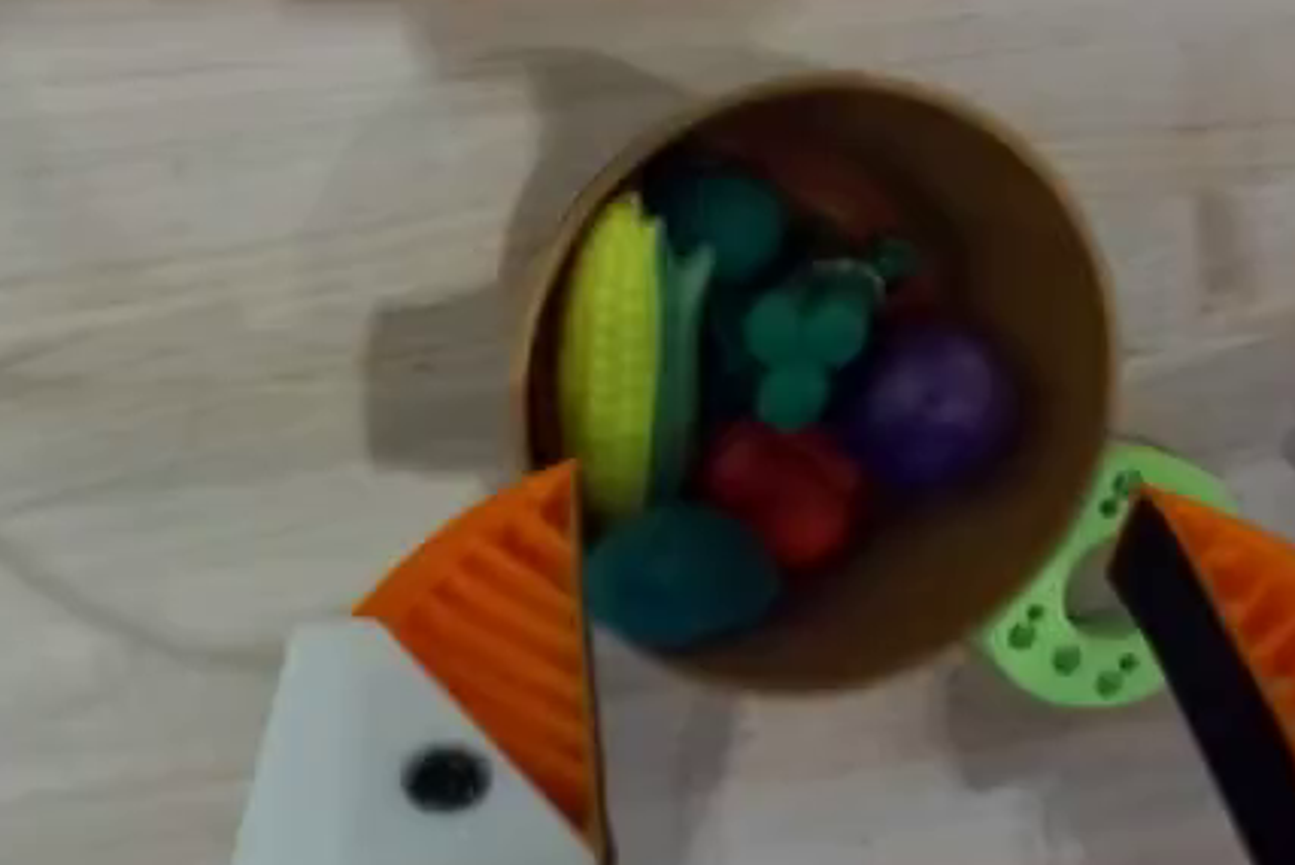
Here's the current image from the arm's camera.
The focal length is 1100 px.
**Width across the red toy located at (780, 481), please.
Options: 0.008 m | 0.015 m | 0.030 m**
0.030 m

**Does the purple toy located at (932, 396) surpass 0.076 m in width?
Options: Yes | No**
No

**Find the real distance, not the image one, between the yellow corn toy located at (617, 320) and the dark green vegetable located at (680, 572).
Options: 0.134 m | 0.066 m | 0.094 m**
0.066 m

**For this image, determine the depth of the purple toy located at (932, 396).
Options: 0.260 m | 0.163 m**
0.260 m

